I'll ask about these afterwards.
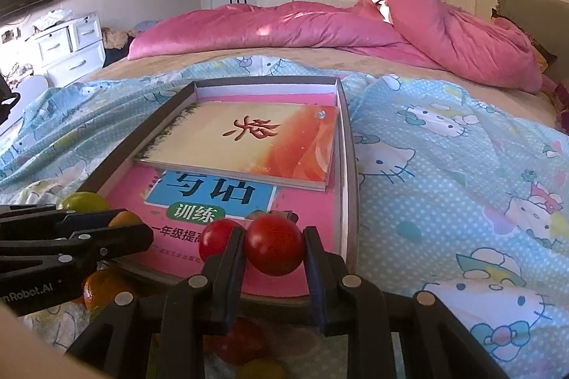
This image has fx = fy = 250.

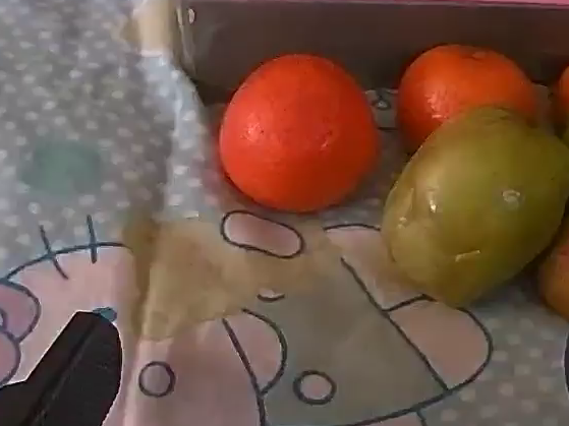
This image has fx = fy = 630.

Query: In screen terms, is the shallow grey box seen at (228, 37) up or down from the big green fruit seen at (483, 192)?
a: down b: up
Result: b
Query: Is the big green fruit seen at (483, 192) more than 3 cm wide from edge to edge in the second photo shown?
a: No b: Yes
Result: b
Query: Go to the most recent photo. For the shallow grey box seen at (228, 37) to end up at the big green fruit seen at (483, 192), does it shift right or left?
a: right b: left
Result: a
